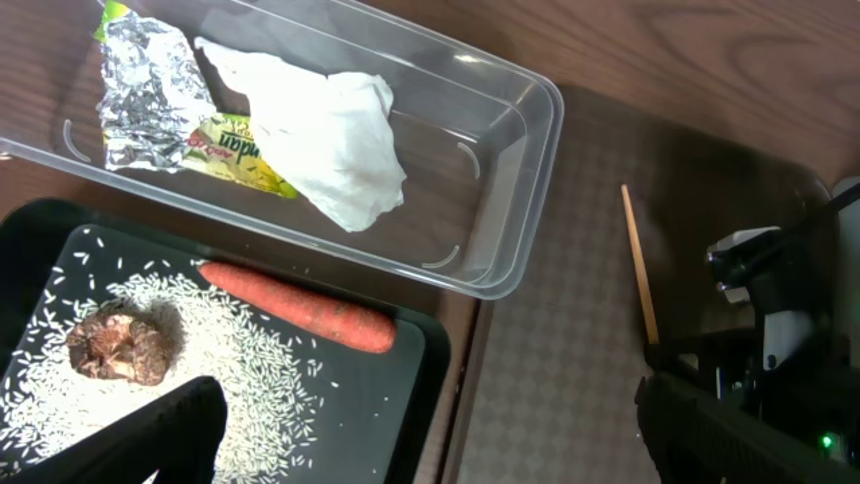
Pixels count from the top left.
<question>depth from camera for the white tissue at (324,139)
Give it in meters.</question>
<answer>approx. 0.291 meters</answer>
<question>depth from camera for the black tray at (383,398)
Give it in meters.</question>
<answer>approx. 0.307 meters</answer>
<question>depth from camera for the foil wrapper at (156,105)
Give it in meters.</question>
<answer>approx. 0.282 meters</answer>
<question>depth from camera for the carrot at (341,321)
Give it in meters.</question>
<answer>approx. 0.284 meters</answer>
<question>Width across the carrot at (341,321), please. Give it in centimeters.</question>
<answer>approx. 2.2 centimeters</answer>
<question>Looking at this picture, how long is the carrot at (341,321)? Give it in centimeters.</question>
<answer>approx. 13.3 centimeters</answer>
